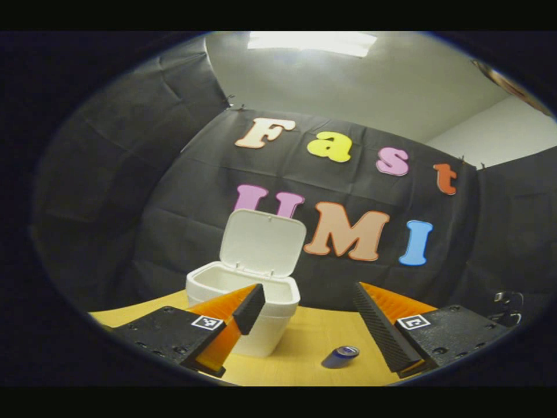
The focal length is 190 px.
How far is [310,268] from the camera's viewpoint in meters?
0.740

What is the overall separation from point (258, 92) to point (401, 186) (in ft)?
4.482

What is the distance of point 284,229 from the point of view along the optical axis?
1.442 ft

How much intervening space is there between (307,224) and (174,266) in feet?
2.286

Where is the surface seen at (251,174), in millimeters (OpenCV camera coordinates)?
(-134, -188, 870)

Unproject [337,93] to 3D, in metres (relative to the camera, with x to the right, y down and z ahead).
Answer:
(0.424, -1.075, 1.153)

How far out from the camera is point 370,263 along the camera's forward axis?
69.9 centimetres

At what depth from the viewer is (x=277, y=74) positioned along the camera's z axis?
1074 millimetres

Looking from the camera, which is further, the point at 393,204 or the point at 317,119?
the point at 317,119

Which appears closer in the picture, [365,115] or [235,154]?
[235,154]

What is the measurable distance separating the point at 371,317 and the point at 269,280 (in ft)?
1.197

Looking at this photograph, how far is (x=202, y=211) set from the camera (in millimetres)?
830

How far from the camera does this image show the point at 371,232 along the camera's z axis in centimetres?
71.7

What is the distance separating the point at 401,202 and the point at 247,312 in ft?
2.831

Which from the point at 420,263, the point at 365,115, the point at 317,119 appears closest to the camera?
the point at 420,263

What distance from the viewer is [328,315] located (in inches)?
25.66

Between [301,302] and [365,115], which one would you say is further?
[365,115]

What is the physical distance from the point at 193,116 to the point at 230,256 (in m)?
0.925

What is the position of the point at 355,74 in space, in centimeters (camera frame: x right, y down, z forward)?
(52.5, -119.3, 95.3)

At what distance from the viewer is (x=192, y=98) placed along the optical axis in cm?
77.8

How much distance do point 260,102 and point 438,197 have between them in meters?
1.567

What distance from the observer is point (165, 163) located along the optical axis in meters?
0.810

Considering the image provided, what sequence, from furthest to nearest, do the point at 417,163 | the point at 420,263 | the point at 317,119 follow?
the point at 317,119
the point at 417,163
the point at 420,263
